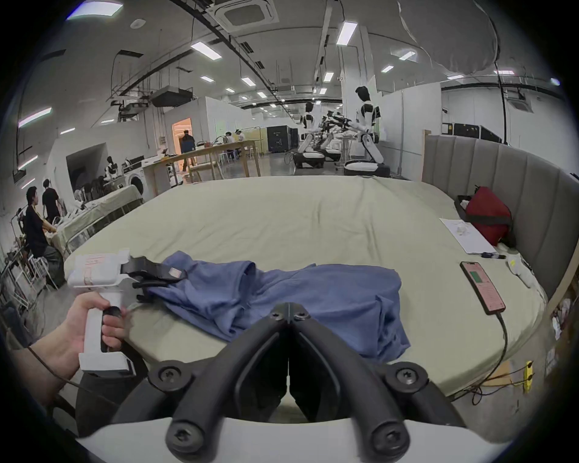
**Where in the image do you see a bed, and how far from the camera (in millimetres)?**
<313, 218>, 532 mm

**Find any shirt and give the pixel.**
<281, 297>

